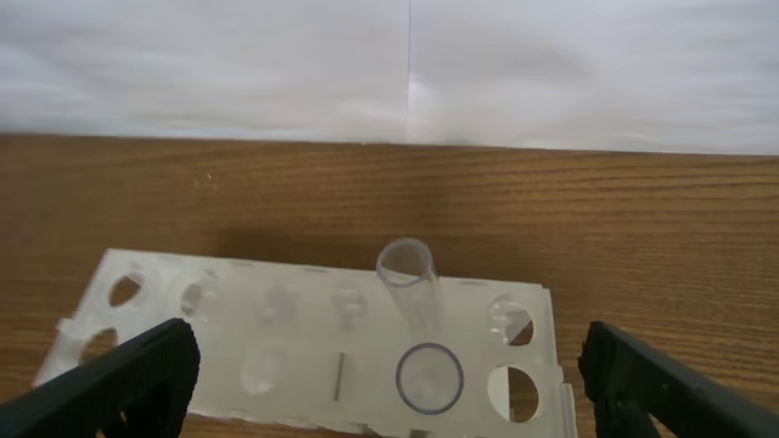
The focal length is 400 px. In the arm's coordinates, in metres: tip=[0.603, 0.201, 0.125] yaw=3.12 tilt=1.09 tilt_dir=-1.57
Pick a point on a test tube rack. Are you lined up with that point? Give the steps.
Test tube rack: at (231, 335)
Going straight down, the gripper lands at: (393, 387)
Offset right in the picture ≈ -0.061 m
Offset up in the picture ≈ 0.017 m
Picture right, in the arm's axes = (cos(yaw), sin(yaw)) = (cos(3.12), sin(3.12)) = (-1.000, 0.022)
Picture up, in the arm's axes = (-sin(yaw), cos(yaw)) = (-0.022, -1.000)
Move = offset right · picture right + offset up · picture up = -0.061 · (-1.000, 0.022) + 0.017 · (-0.022, -1.000) = (0.061, -0.018) m
Target = tip + move = (0.603, 0.201) + (0.061, -0.018) = (0.664, 0.183) m
Length of the move = √(0.061² + (-0.018)²) = 0.064 m
Lined up (within 0.02 m)? 0.064 ≥ 0.02, so no
